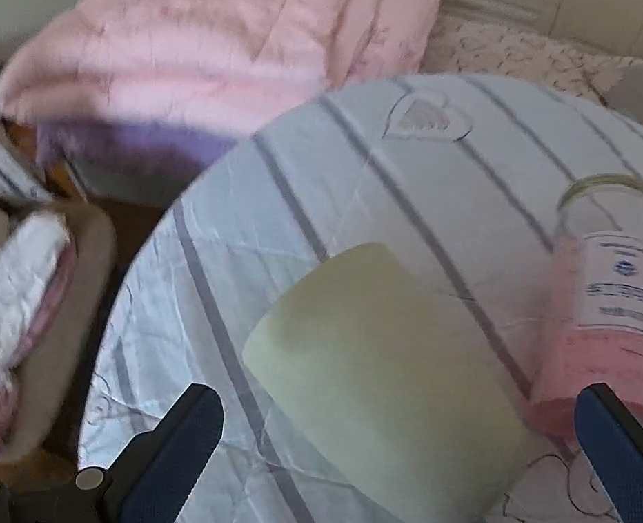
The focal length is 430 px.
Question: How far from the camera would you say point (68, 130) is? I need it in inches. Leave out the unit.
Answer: 35.3

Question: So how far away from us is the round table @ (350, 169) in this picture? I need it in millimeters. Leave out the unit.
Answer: 270

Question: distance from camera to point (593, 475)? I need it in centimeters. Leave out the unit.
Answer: 16.1

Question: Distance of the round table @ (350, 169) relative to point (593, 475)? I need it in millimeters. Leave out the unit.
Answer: 231

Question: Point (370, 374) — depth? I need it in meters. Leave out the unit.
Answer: 0.137

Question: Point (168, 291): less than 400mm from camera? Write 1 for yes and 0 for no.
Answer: 1

